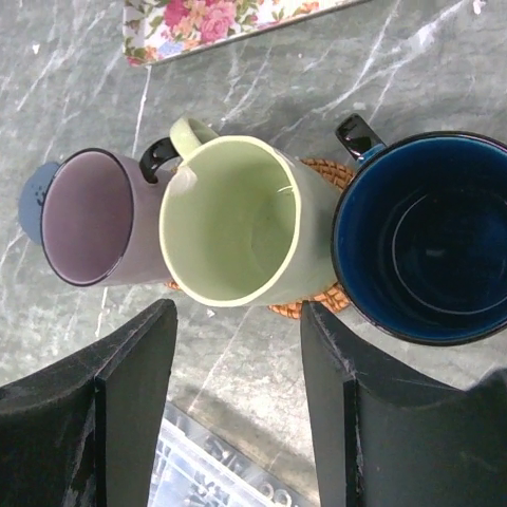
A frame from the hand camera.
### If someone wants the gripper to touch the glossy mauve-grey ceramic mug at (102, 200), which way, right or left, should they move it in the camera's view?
Left.

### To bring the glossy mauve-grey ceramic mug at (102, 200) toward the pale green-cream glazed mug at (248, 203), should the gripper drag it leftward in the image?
No.

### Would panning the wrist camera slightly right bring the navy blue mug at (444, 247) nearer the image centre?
Yes.

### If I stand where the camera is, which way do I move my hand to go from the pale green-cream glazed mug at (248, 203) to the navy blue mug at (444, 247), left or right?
Right.

